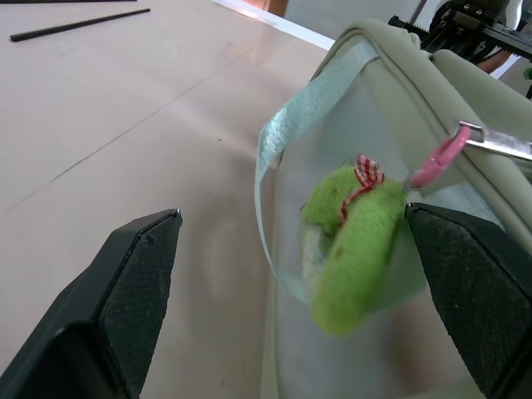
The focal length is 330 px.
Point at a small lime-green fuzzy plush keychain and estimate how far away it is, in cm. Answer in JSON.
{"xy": [357, 207], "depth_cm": 9.9}
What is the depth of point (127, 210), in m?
0.228
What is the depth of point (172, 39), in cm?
45.1
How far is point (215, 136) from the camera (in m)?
0.320
